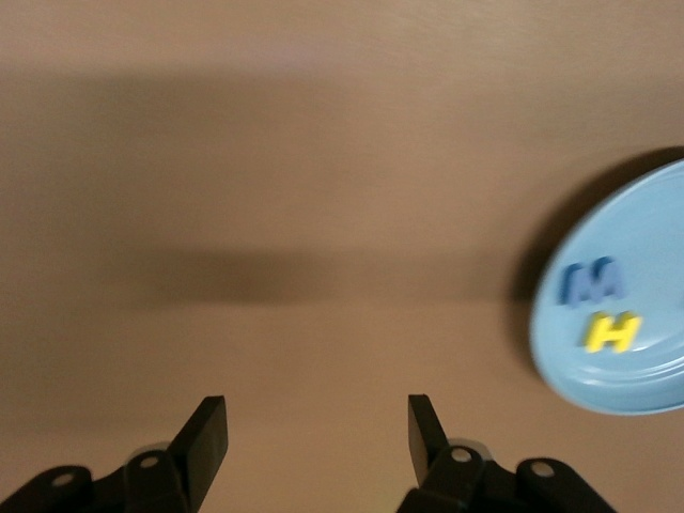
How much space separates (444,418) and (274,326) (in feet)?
0.519

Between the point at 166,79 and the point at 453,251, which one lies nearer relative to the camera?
the point at 166,79

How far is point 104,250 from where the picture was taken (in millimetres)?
251

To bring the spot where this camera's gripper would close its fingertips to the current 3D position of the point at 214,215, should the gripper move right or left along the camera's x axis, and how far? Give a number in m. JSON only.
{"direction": "left", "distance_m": 0.067}

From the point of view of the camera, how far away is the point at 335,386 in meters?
0.307

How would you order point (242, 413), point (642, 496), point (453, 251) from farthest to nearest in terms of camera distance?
point (642, 496) > point (242, 413) > point (453, 251)

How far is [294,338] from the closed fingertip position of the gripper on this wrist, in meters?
0.125

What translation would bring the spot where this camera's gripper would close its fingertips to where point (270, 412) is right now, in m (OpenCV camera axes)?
(-0.045, 0.058, 0.152)

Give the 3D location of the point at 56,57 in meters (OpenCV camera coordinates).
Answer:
(-0.145, -0.101, 0.205)

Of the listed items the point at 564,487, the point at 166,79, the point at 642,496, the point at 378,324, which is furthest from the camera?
the point at 642,496

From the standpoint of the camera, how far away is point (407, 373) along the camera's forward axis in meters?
0.305

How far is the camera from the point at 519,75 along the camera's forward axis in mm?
221

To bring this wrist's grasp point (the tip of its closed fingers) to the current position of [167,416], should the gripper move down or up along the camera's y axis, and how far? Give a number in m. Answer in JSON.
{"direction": "down", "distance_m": 0.060}

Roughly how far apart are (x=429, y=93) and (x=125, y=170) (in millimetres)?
174

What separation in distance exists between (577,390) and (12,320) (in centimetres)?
39.4

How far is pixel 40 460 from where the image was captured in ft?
1.065

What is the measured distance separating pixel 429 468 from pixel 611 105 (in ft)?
0.737

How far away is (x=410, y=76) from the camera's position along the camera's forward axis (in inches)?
8.59

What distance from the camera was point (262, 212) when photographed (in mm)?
246

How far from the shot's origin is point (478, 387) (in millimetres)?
316

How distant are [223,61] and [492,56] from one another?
140 millimetres

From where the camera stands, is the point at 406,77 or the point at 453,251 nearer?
the point at 406,77

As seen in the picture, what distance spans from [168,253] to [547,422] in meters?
0.319

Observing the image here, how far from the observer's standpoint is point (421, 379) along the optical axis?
0.309 m

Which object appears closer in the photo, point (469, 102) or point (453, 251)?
point (469, 102)

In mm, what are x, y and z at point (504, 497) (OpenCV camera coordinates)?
(39, 58, 100)

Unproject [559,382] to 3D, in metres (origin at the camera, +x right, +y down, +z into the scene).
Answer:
(0.154, 0.088, 0.293)
